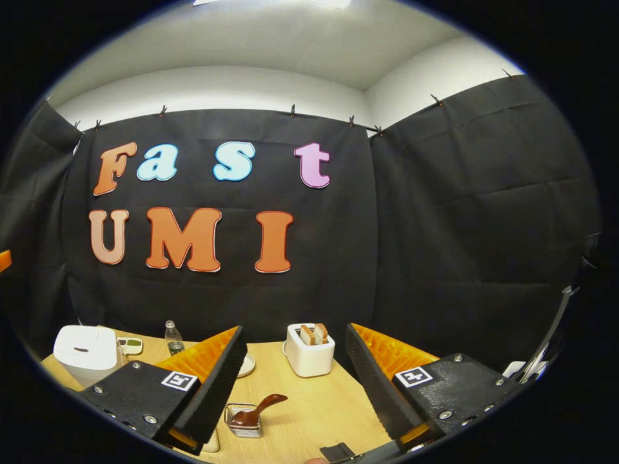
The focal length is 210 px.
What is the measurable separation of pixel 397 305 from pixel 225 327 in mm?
832

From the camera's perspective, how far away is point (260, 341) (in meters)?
0.87

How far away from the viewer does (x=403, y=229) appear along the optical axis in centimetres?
93.4

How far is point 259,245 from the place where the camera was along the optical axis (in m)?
0.91

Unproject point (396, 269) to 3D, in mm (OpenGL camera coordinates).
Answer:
(427, -202, -935)

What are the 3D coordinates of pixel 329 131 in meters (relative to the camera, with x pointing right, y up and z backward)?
(0.129, 0.664, -1.075)

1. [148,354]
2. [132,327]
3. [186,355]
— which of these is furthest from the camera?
[132,327]

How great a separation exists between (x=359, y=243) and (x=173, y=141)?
1143 mm

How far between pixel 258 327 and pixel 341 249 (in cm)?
59.8

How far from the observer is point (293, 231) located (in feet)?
3.15

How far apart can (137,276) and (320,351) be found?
0.88 meters

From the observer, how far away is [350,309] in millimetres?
1026

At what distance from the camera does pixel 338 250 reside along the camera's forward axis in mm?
1022

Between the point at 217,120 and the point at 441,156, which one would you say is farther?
the point at 217,120

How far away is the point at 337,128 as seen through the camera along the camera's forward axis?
1099 mm

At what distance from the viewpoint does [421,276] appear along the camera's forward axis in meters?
0.80

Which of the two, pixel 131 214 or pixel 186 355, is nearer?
pixel 186 355

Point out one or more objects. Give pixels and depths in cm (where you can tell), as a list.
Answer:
- plate [247,366]
- chopstick holder [243,422]
- clear bottle [173,338]
- white toaster [310,351]: 53.3 cm
- small tray [131,346]
